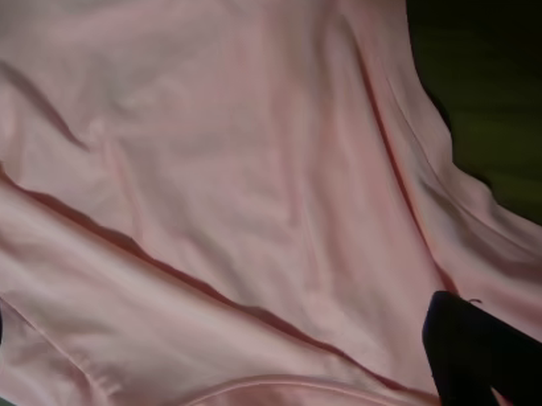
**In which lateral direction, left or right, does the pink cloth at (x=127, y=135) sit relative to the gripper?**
Left.

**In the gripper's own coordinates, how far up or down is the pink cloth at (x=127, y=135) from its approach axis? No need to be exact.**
Down: 0.02 meters.

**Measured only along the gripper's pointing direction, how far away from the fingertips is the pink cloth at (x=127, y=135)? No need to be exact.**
0.18 meters.

